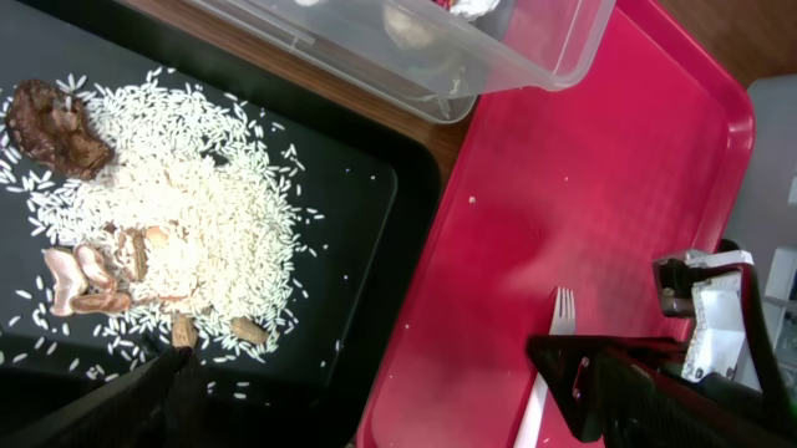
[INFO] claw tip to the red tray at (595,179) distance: 29cm
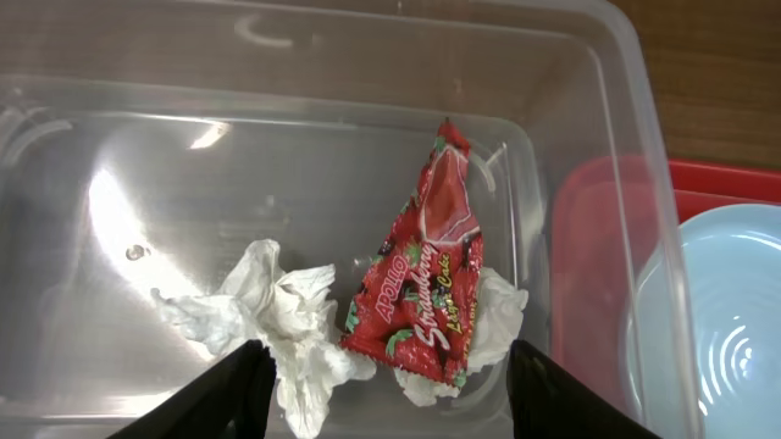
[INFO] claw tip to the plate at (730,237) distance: 26cm
